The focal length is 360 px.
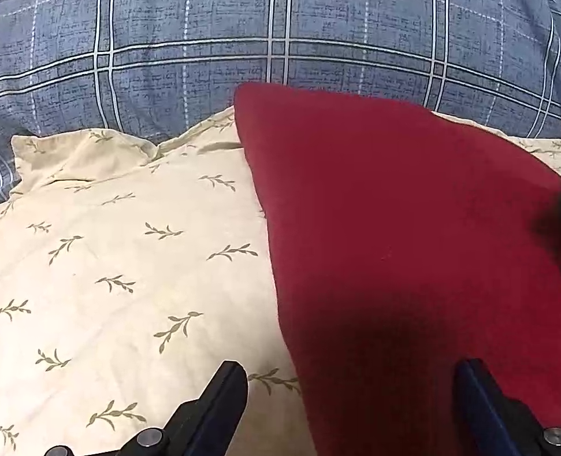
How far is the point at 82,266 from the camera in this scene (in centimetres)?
18.8

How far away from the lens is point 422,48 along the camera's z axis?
0.958 ft

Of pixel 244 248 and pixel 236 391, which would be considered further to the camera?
pixel 244 248

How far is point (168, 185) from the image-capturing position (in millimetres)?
245

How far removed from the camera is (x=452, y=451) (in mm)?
96

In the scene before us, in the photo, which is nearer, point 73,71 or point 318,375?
point 318,375

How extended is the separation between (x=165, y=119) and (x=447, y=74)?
268 mm

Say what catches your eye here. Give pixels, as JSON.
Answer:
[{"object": "folded dark red garment", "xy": [404, 247]}]

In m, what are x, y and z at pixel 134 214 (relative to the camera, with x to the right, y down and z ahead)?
(-0.097, -0.011, 0.222)

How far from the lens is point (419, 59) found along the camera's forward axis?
296 mm

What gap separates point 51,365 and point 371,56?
1.079 ft

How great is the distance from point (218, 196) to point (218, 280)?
0.237 ft

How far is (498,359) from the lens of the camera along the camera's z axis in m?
0.119

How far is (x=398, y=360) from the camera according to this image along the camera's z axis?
124mm

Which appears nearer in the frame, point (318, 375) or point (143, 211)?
point (318, 375)

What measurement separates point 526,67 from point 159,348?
0.427 metres

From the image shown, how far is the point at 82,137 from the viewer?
0.903 ft

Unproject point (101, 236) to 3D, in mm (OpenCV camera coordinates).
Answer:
(-115, 2, 207)
